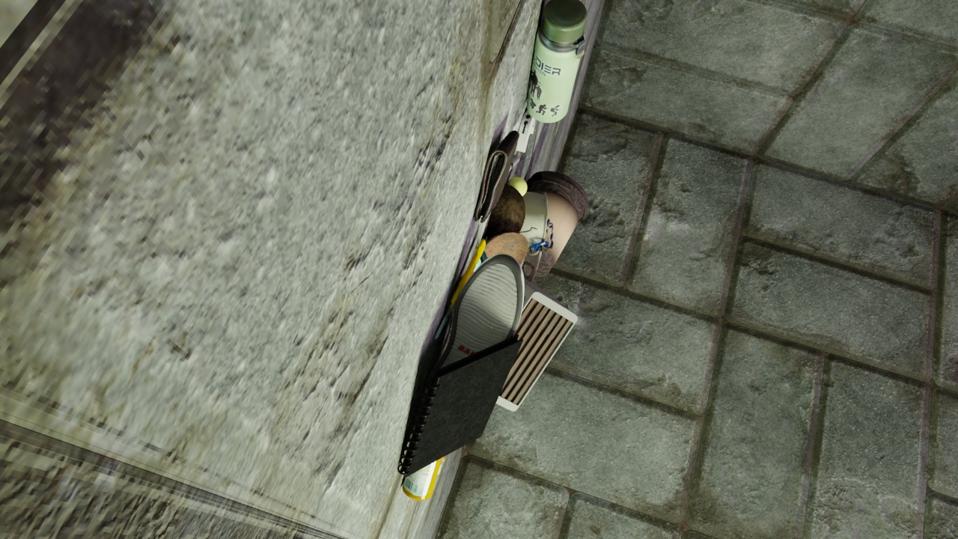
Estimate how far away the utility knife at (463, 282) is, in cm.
105.2
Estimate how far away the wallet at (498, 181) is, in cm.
102.0
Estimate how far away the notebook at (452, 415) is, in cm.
101.5
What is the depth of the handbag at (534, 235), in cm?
146.2
